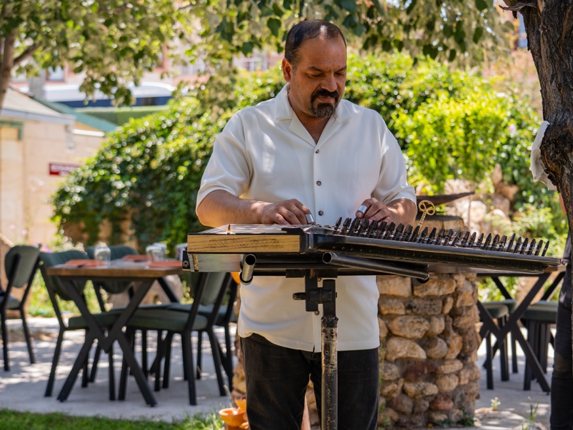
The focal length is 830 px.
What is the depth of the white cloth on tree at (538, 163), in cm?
264.1
